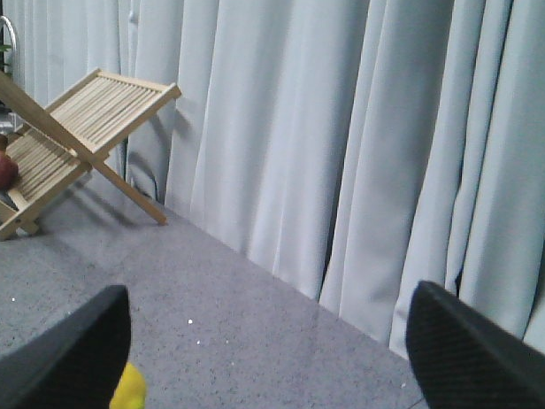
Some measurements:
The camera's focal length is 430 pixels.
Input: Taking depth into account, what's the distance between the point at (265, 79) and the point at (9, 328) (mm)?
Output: 516
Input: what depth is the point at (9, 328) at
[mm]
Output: 494
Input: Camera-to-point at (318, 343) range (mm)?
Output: 555
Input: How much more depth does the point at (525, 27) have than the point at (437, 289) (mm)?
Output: 301
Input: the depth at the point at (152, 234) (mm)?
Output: 829
